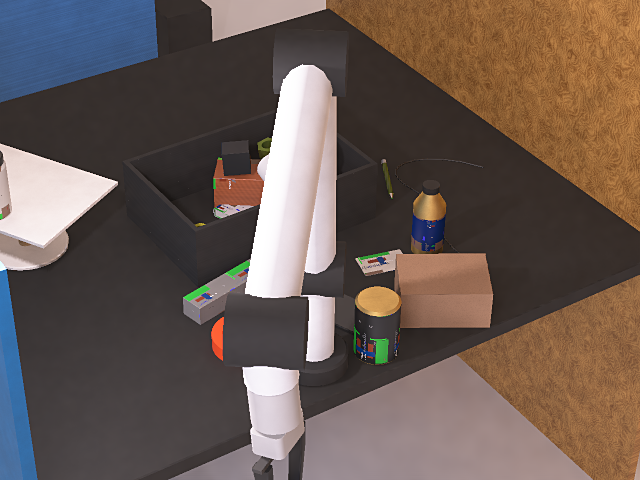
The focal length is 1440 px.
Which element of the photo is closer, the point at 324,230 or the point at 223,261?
the point at 324,230

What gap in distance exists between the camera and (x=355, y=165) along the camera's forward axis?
2642mm

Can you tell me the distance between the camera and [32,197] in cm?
249.5

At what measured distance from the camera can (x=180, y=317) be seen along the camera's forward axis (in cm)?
242.1

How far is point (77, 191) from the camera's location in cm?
251.1

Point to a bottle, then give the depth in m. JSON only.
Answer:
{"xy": [428, 220], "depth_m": 2.515}

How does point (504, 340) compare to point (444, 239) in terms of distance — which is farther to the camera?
point (504, 340)

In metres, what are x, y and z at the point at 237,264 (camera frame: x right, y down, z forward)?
(-0.144, 0.043, 2.514)

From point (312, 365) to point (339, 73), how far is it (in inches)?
23.71

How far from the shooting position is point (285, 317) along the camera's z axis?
1.64 metres

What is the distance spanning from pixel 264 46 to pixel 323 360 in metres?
1.11

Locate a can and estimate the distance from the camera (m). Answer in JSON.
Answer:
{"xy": [377, 325], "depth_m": 2.274}

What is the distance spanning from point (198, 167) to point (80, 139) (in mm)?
316

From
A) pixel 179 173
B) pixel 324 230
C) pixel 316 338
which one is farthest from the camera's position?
pixel 179 173

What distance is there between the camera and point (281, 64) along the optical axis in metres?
1.83

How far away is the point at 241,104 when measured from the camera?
2.99 metres

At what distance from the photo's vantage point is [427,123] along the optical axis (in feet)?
9.63

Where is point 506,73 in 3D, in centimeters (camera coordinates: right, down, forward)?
(36.8, -32.9, 283.3)

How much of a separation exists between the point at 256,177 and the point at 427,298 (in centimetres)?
44.5
